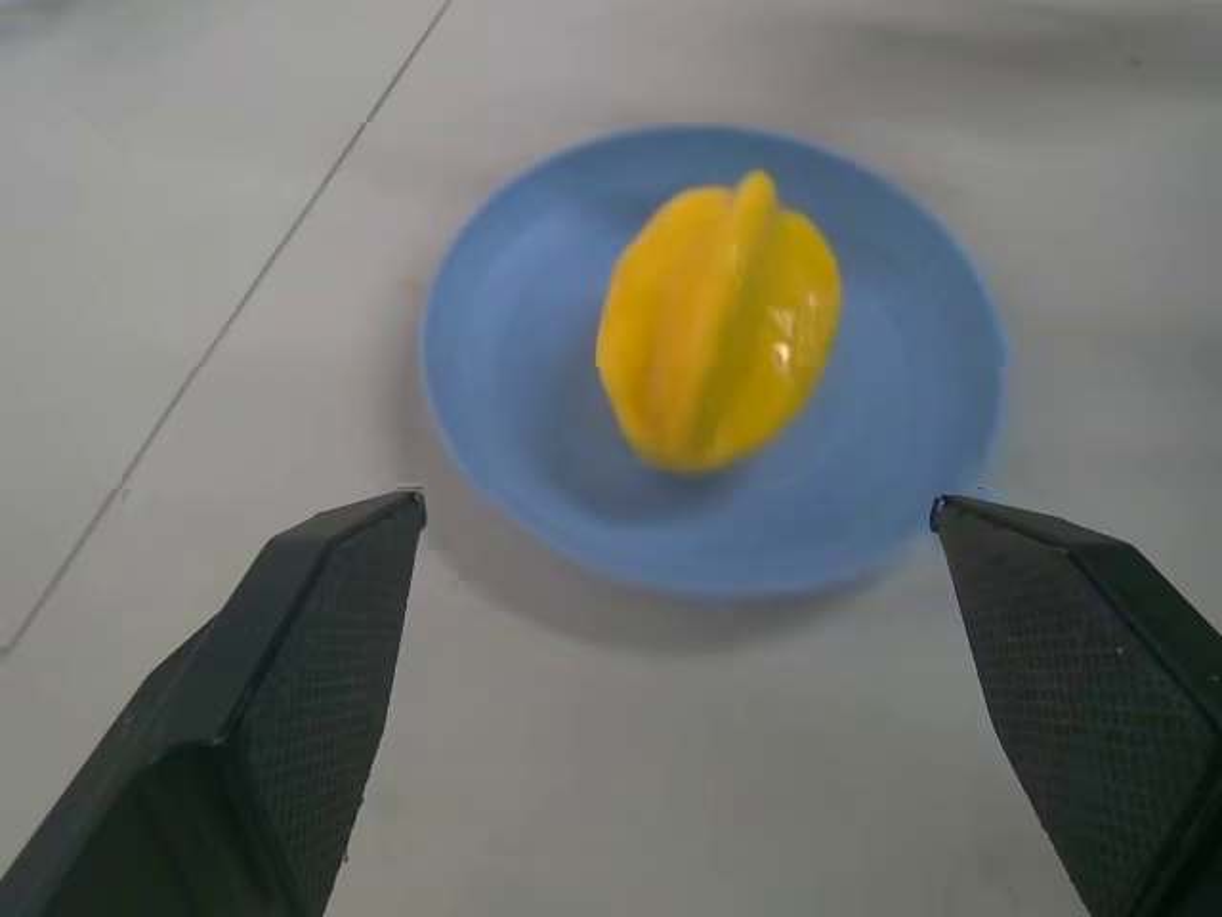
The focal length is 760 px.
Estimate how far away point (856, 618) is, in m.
0.214
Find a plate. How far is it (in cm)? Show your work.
Pixel: (898, 428)
Opposite edges: (431, 302), (999, 421)
Apparent span = √((999 − 431)² + (421 − 302)²) = 580 px
Real span ≈ 18.6 cm
Depth = focal length × real span / apparent span = 760 × 18.6 / 580 = 24.4 cm
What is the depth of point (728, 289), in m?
0.202
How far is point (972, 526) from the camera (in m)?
0.093
